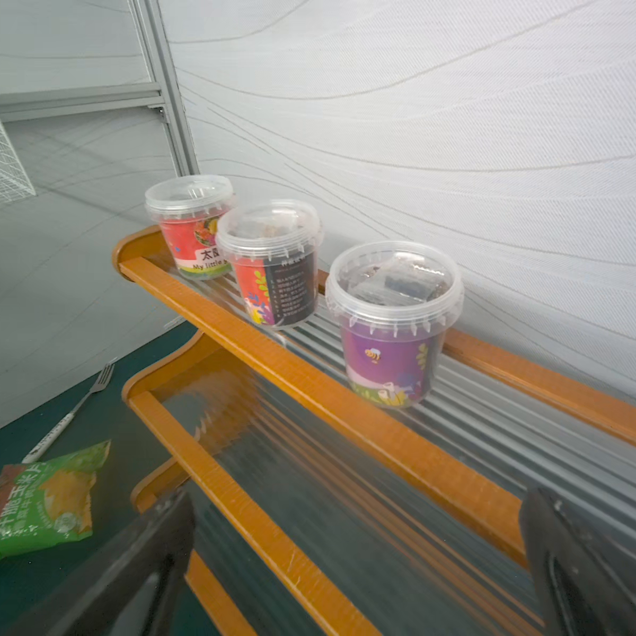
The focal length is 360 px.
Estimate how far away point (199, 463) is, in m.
0.319
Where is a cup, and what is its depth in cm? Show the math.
Pixel: (394, 285)
Edges: (354, 392), (414, 243)
Span in the image = sqrt((414 - 354)^2 + (392 - 243)^2) = 161 px
Real span: about 8.7 cm
Distance = focal length * real span / span in the image = 360 * 8.7 / 161 = 19.5 cm
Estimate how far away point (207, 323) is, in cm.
25.4
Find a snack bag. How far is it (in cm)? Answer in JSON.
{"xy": [34, 515], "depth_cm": 40.5}
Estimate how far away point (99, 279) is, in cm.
63.3
